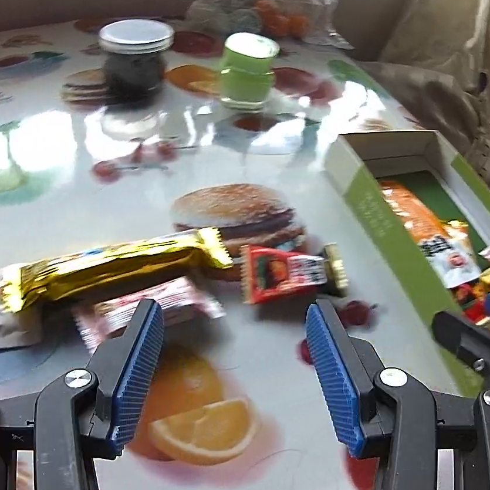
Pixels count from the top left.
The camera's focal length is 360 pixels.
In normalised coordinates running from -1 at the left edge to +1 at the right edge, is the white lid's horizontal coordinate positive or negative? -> negative
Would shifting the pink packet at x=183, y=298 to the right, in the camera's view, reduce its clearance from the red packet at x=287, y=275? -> yes
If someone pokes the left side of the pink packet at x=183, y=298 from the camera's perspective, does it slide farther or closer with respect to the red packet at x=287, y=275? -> closer
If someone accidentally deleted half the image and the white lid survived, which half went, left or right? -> right
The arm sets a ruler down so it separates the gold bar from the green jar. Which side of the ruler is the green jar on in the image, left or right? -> right
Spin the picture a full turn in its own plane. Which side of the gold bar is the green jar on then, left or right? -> right
